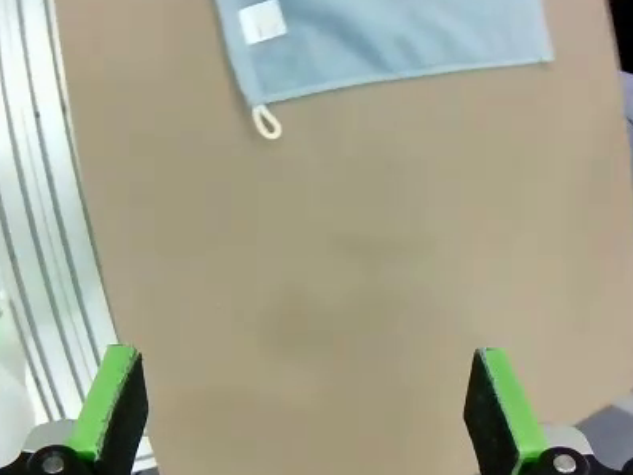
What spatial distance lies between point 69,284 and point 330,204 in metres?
0.293

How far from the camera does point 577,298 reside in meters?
0.622

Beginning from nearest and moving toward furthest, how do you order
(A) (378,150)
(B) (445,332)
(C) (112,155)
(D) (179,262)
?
(C) (112,155) < (D) (179,262) < (A) (378,150) < (B) (445,332)

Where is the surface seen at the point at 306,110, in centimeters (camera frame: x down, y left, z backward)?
(-10.9, 0.8, -48.9)

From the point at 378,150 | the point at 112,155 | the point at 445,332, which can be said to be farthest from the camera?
the point at 445,332

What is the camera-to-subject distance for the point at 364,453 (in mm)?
554

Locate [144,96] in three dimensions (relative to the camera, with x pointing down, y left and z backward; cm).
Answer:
(-11.3, 13.9, -44.3)

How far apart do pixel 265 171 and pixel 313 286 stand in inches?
4.34

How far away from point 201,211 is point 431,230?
21.7 cm

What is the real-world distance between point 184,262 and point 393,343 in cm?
21.3

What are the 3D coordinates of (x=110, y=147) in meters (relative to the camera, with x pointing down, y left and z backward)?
(-0.071, 0.165, -0.440)

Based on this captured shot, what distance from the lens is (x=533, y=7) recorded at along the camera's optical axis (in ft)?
1.818

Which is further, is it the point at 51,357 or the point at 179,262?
the point at 51,357

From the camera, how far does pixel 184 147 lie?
46.0 centimetres

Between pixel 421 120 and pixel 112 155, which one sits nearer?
pixel 112 155

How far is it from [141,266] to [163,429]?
150mm

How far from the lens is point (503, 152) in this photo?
1.838 ft

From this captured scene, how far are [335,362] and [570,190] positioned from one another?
0.318 metres

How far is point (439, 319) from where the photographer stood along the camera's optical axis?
56.0cm

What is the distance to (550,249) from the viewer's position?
59.8 centimetres

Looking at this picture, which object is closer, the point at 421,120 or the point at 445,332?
the point at 421,120

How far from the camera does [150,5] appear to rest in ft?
1.424

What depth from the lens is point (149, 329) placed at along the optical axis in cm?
47.0
